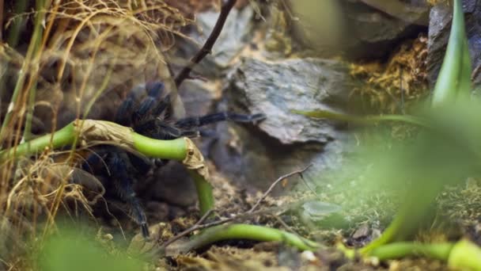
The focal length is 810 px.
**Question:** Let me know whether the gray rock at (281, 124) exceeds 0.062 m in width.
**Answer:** yes

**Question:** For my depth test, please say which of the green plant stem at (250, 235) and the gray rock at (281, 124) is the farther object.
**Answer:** the gray rock

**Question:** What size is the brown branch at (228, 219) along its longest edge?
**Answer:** 0.130 m

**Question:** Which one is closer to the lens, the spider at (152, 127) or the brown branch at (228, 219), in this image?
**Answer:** the brown branch

